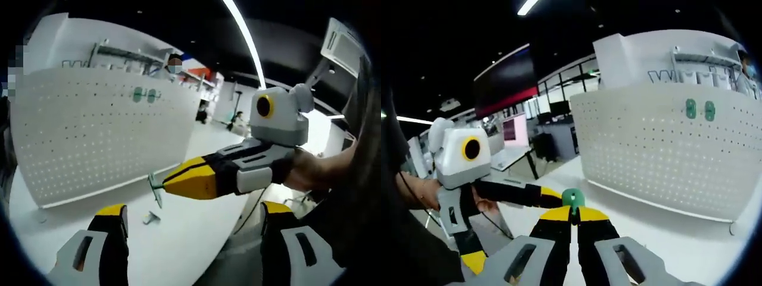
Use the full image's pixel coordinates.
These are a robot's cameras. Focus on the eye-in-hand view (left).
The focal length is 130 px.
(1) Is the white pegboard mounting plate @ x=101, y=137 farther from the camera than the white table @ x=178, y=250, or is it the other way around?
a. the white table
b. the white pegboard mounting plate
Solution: b.
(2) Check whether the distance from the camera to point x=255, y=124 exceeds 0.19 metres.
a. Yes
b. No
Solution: b.
